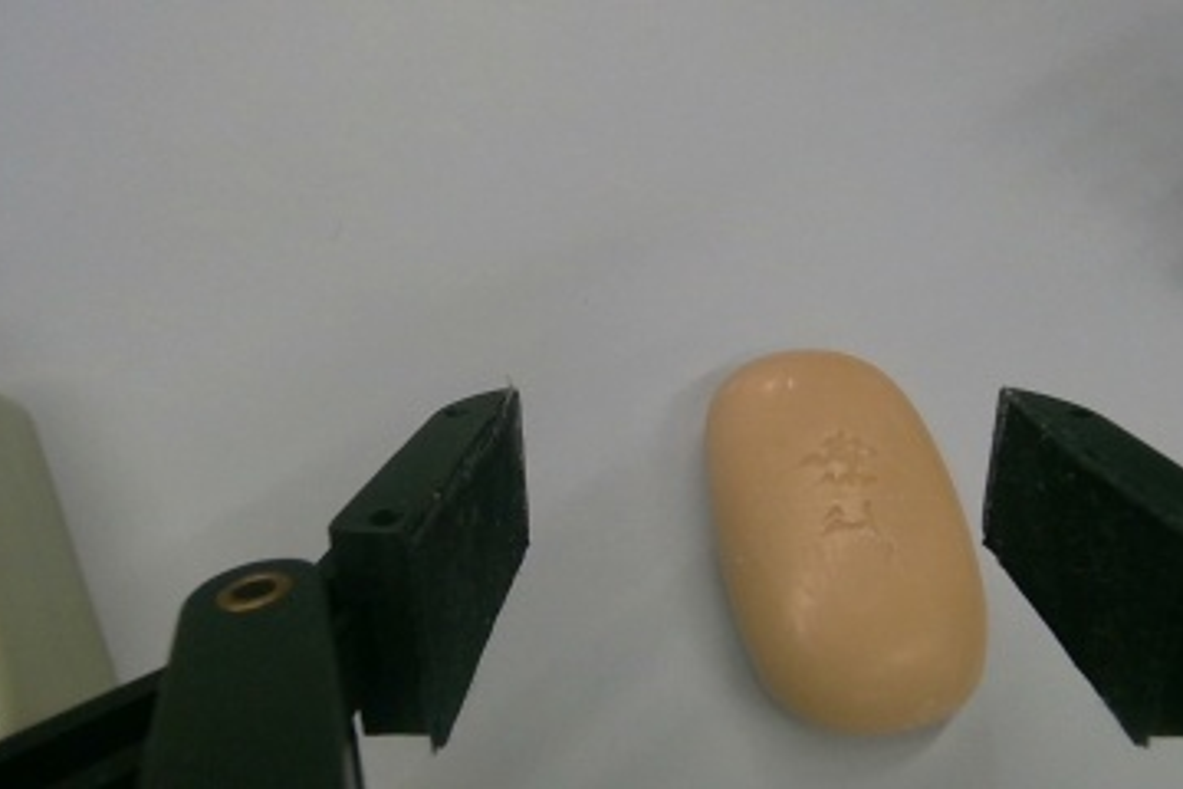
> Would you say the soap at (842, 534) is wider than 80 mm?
Nope.
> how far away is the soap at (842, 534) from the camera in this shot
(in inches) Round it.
Close to 6 in.
